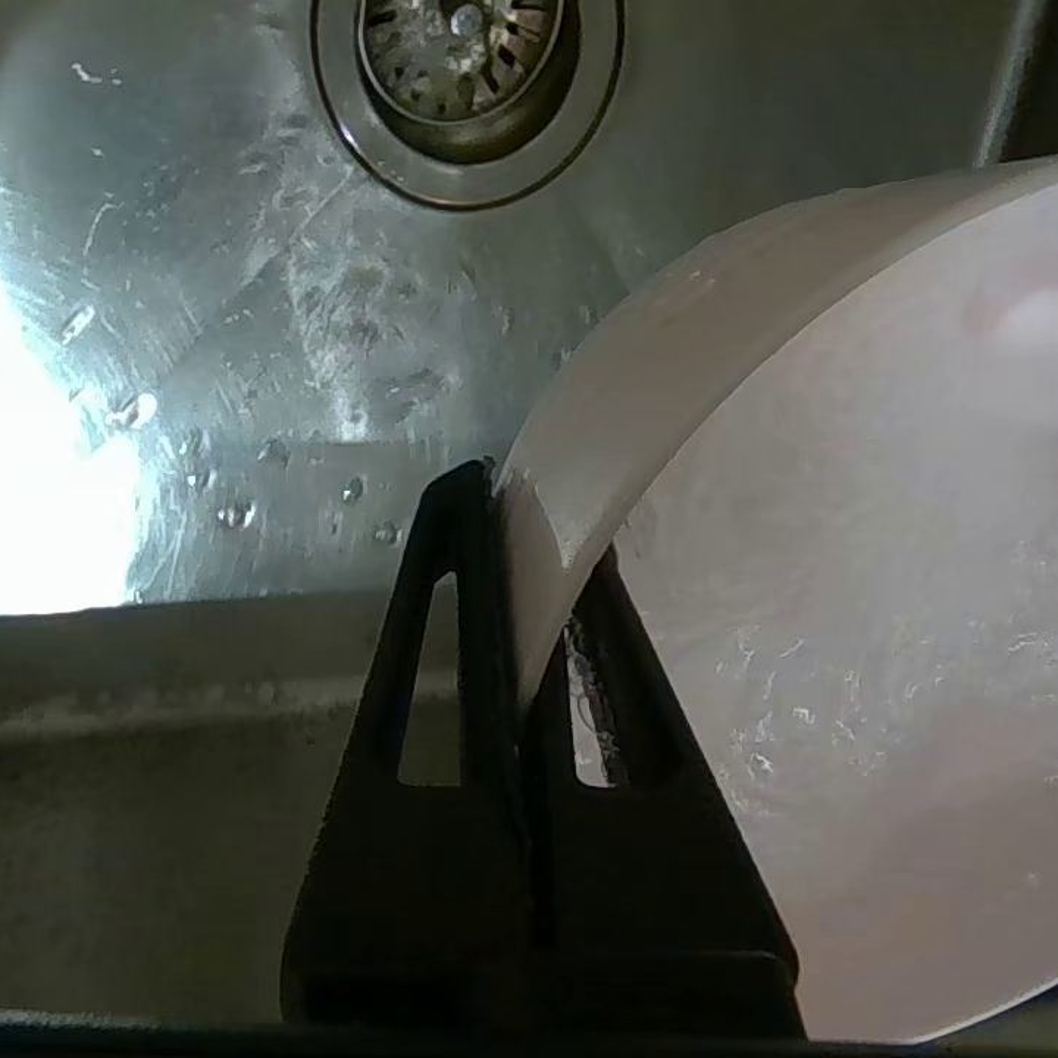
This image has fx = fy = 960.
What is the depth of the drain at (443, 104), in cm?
37.3
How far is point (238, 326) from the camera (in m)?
0.365
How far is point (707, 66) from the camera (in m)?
0.369
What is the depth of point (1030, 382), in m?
0.143
